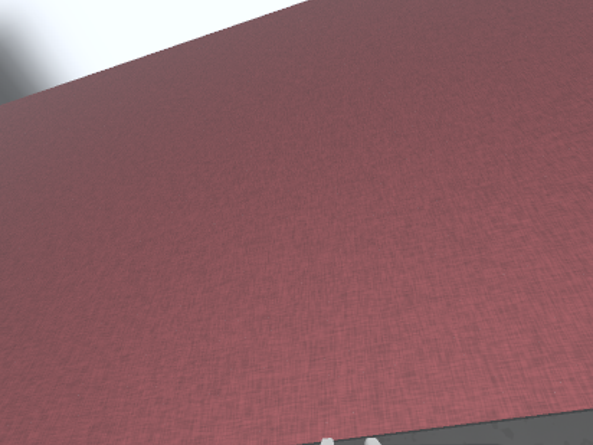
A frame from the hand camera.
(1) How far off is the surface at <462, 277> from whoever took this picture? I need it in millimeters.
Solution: Approximately 1331 mm.
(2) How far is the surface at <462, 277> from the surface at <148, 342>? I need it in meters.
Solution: Approximately 1.082 m.
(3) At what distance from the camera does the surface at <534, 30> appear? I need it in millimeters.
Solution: Approximately 2308 mm.
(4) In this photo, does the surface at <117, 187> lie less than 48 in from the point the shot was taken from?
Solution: No.
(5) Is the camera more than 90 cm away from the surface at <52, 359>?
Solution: Yes.
